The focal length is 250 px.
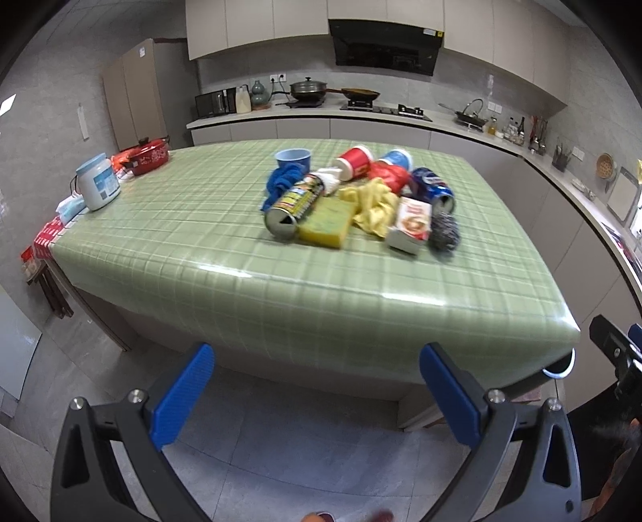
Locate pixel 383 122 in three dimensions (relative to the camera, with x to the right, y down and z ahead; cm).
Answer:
(51.2, -111.4, 150.9)

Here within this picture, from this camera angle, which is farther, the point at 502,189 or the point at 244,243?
the point at 502,189

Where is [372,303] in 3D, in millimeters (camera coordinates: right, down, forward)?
(67, 34, 275)

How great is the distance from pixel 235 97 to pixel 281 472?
255.3cm

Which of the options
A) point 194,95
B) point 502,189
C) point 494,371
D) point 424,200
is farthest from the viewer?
point 194,95

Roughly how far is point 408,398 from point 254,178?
93.3 centimetres

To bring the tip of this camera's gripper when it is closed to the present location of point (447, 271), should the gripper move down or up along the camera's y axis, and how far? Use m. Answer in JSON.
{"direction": "up", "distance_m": 0.039}

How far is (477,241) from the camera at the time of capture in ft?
1.162

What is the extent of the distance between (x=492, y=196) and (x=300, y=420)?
3.487 ft

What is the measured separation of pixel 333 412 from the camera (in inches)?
36.76

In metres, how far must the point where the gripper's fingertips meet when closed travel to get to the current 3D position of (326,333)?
0.158

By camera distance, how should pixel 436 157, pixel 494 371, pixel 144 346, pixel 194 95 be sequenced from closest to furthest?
pixel 494 371 → pixel 436 157 → pixel 144 346 → pixel 194 95

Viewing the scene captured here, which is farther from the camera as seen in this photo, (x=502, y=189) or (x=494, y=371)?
(x=502, y=189)

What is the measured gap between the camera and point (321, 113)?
5.150 feet

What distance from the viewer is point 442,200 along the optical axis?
36.3 cm

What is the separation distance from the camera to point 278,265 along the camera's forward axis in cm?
31.8

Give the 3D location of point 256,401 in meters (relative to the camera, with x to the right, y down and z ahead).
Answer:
(-0.258, 0.569, 0.974)

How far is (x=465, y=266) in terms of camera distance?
311 millimetres

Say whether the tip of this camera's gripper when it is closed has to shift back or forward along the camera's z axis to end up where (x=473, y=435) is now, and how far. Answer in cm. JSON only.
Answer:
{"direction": "back", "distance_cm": 7.3}

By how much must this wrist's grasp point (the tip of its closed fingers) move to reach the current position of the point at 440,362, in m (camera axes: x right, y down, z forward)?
(0.054, 0.003, -0.040)

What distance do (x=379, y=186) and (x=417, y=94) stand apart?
2144mm

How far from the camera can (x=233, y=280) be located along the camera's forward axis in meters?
0.305

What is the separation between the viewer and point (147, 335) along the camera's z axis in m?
1.137

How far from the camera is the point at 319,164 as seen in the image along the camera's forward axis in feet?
1.907

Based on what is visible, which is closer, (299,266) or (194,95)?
(299,266)

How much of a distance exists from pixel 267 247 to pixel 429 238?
9.70 inches

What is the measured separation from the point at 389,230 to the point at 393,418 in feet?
3.027
